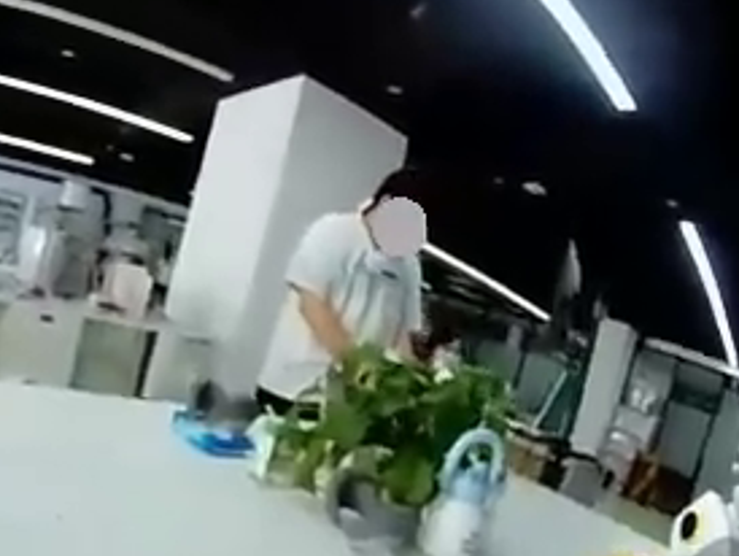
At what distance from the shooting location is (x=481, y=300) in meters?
5.920

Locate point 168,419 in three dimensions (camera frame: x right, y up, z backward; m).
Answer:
(-0.418, -0.294, -1.115)

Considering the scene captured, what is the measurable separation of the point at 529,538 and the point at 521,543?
64 mm

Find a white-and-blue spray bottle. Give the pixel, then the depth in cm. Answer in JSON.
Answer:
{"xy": [451, 503], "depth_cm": 81.4}

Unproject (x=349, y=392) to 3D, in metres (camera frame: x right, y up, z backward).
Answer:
(-0.032, -0.188, -0.935)

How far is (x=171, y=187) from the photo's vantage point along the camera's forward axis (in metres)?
5.876

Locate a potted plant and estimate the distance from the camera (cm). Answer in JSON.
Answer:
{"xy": [384, 460], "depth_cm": 83.7}

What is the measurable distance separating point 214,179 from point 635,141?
3020 millimetres

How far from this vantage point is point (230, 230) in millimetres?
3808

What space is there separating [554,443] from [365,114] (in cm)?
276.8

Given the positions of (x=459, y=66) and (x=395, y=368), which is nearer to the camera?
(x=395, y=368)

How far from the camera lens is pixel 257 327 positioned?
139.97 inches

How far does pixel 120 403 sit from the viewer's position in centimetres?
112.1

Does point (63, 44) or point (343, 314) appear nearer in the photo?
point (343, 314)

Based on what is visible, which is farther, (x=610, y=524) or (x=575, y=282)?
(x=575, y=282)

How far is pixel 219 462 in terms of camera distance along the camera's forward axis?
3.115 ft

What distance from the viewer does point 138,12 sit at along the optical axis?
3332mm

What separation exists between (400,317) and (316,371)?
0.353 m

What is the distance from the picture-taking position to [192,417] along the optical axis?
1048 millimetres
